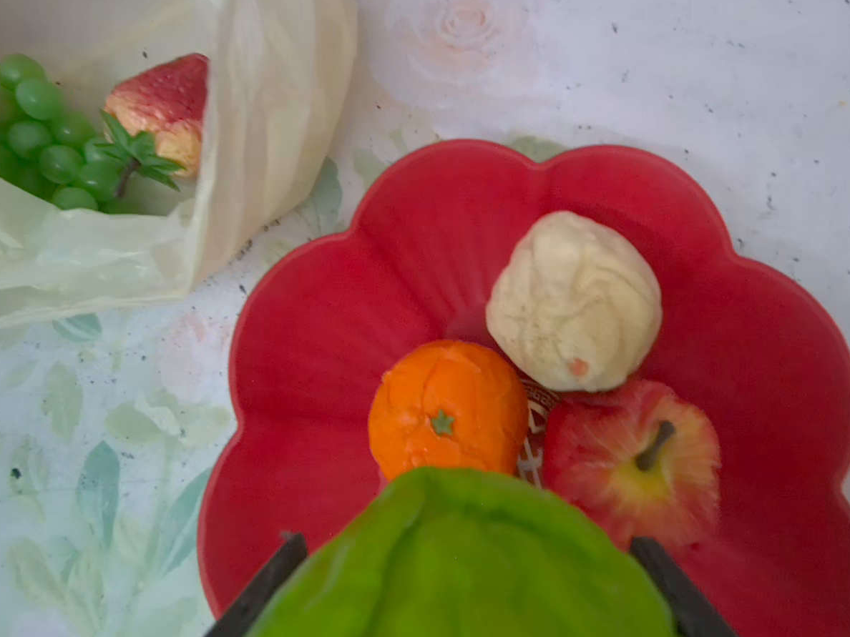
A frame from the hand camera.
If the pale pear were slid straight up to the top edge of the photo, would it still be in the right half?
yes
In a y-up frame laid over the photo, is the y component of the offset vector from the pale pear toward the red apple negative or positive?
negative
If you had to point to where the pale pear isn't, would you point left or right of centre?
left
